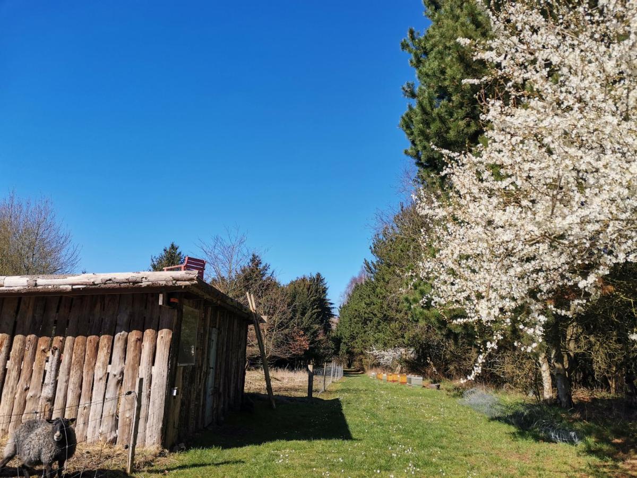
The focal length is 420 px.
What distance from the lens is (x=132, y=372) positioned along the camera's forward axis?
688cm

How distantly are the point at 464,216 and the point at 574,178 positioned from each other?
2817mm

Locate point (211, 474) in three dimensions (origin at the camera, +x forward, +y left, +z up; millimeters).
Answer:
(6000, 1537, -3365)

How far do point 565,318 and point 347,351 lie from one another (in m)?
34.8

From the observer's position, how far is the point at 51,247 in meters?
23.5

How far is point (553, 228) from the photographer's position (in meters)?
5.72

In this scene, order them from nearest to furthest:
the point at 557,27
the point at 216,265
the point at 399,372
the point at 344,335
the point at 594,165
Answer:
the point at 594,165 < the point at 557,27 < the point at 216,265 < the point at 399,372 < the point at 344,335

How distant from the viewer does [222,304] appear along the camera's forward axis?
28.9 ft

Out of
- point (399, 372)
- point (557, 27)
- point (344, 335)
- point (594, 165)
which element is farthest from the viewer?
point (344, 335)

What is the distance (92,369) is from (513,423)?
10.2m

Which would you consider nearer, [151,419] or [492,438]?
[151,419]

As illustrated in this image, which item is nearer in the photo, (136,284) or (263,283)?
(136,284)

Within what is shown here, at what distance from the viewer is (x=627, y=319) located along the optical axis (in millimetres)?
8625

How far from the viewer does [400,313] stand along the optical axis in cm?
2892

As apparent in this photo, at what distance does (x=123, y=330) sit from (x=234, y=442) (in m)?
3.12

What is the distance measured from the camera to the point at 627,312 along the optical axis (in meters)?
7.91

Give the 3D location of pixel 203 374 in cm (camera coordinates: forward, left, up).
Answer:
(869, 238, -280)

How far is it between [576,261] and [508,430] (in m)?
6.44

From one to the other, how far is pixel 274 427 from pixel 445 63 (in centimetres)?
987

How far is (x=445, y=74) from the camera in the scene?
35.9 feet

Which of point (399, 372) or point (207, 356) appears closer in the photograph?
point (207, 356)

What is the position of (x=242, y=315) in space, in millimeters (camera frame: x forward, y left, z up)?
(11430, 2074, -2089)

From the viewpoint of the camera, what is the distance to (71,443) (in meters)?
5.23
